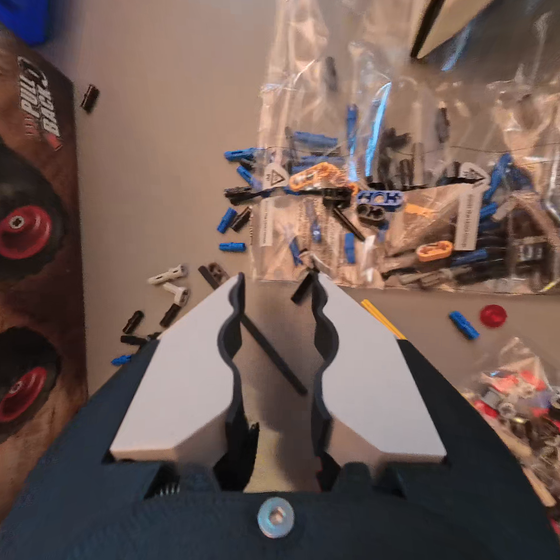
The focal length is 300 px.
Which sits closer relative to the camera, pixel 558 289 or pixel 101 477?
pixel 101 477

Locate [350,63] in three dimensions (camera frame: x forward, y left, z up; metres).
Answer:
(0.177, -0.039, 0.117)

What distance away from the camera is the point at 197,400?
71 millimetres

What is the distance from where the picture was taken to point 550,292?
0.14 metres

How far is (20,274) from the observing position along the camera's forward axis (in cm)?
16.2

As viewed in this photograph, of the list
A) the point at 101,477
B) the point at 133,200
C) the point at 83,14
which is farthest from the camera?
the point at 83,14

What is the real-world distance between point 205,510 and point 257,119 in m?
0.19

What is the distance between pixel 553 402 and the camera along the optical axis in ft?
0.43

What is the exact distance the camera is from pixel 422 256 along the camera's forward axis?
148 millimetres

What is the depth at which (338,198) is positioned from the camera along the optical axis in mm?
165

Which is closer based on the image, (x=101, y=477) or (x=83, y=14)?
(x=101, y=477)

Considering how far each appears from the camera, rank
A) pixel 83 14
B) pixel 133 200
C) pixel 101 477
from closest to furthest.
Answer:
pixel 101 477
pixel 133 200
pixel 83 14

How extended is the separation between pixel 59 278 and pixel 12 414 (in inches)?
3.11

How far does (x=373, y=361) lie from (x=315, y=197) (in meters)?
0.11

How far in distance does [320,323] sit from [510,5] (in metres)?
0.19

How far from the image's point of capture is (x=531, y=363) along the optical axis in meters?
0.14

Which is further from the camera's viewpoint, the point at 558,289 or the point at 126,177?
the point at 126,177

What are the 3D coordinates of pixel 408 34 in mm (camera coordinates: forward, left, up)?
(171, -67, 127)

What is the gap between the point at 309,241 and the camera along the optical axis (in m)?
0.17

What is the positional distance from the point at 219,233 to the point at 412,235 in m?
0.11

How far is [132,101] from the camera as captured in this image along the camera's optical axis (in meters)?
0.21

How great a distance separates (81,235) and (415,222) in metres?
0.21

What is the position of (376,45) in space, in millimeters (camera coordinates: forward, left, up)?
(175, -52, 124)
